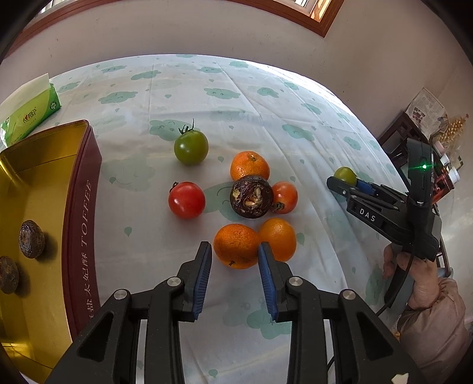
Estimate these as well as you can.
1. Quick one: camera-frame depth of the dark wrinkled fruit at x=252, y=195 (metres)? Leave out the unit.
0.154
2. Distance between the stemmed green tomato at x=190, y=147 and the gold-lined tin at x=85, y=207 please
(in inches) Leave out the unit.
4.4
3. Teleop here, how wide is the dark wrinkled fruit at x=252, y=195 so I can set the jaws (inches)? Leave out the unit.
1.5
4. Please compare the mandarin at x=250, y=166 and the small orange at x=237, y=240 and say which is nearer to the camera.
small orange
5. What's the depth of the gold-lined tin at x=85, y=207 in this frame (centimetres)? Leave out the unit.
11.3
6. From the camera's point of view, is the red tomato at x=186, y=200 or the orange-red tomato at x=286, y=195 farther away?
orange-red tomato
